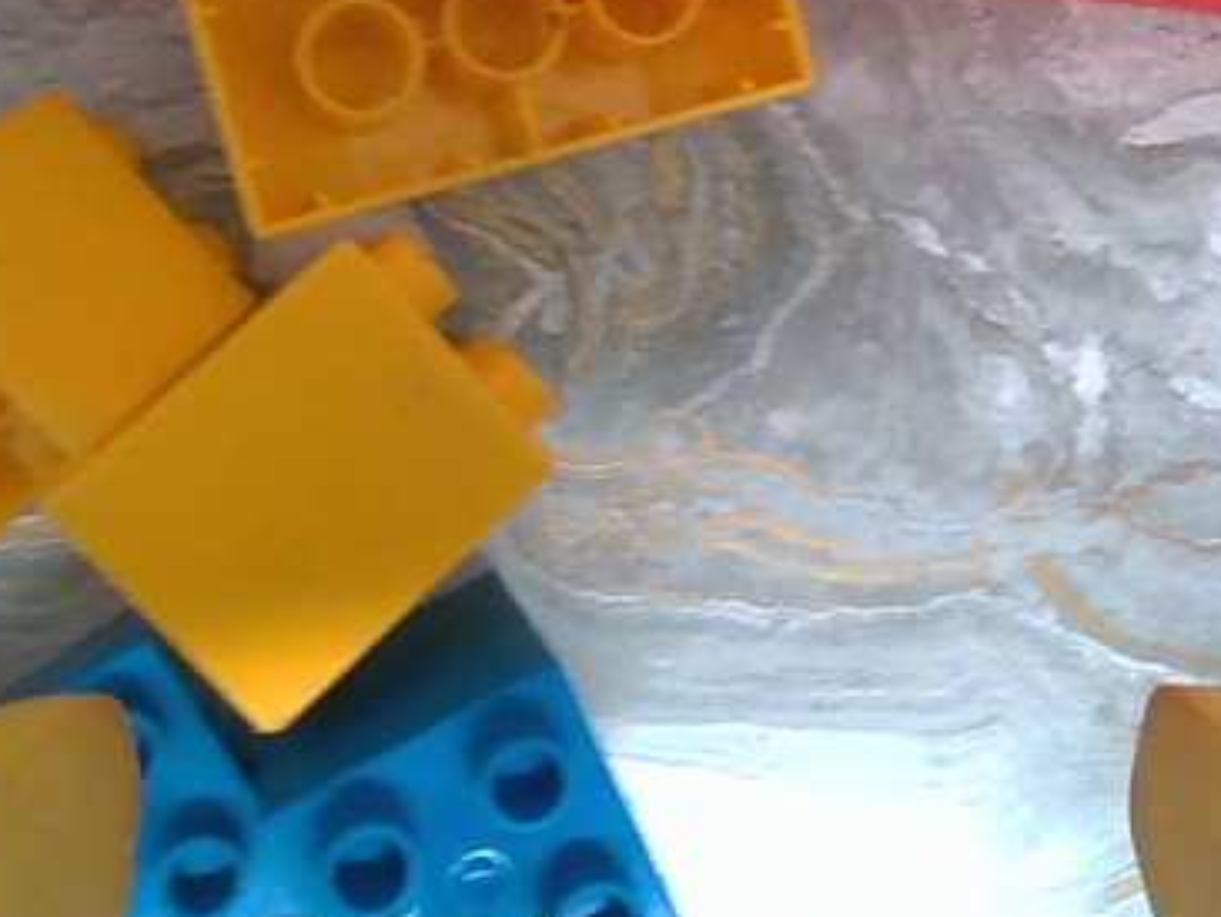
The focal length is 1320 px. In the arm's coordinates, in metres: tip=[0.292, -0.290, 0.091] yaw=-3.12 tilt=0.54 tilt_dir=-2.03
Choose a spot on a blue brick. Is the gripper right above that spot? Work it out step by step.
Blue brick: at (446, 804)
Going straight down, the gripper lands at: (488, 589)
Gap right in the picture ≈ -0.007 m
Gap up in the picture ≈ -0.018 m
Picture right, in the arm's axes = (cos(yaw), sin(yaw)) = (cos(-3.12), sin(-3.12)) = (-1.000, -0.022)
Picture up, in the arm's axes = (-sin(yaw), cos(yaw)) = (0.022, -1.000)
Move = gap right * picture right + gap up * picture up = -0.007 * (-1.000, -0.022) + (-0.018) * (0.022, -1.000) = (0.007, 0.018) m
Target = tip + move = (0.292, -0.290) + (0.007, 0.018) = (0.299, -0.272) m
Distance to move = sqrt(0.007^2 + 0.018^2) = 0.019 m
Lined up (within 0.02 m)? 0.019 < 0.02, so yes
